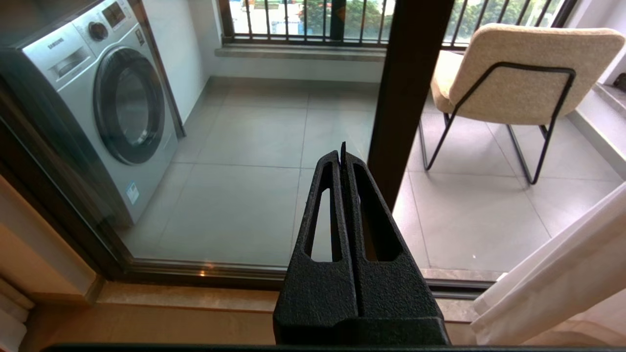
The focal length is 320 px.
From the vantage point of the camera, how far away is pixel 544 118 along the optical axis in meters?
1.444

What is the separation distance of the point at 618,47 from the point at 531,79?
0.273 m

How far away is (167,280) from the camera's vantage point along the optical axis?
1235 millimetres

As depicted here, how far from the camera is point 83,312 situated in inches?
45.69

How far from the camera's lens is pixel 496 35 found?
119.8cm

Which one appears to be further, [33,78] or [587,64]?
[587,64]

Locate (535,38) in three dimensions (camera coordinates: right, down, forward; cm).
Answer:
(84.2, -54.0, 116.6)

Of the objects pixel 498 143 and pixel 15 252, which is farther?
pixel 498 143

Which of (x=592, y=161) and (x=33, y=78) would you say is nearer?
(x=33, y=78)

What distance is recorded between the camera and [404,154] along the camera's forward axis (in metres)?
0.704

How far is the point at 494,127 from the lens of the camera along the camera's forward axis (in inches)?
80.36

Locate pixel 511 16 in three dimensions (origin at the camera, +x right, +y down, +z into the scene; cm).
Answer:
(130.9, -108.5, 203.5)

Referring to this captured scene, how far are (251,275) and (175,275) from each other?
0.950ft

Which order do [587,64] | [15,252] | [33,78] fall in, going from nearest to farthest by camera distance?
1. [33,78]
2. [15,252]
3. [587,64]

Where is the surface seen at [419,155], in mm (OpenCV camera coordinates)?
(627, -155, 1830)

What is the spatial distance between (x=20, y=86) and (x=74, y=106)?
0.308 feet

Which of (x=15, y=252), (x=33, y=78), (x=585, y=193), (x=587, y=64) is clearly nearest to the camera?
(x=33, y=78)

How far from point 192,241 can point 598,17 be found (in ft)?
8.527

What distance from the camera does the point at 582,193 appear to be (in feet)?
5.469

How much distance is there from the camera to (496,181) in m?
1.713

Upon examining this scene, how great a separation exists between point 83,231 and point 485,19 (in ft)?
7.938

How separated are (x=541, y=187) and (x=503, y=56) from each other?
0.843 meters

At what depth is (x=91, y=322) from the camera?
1140mm
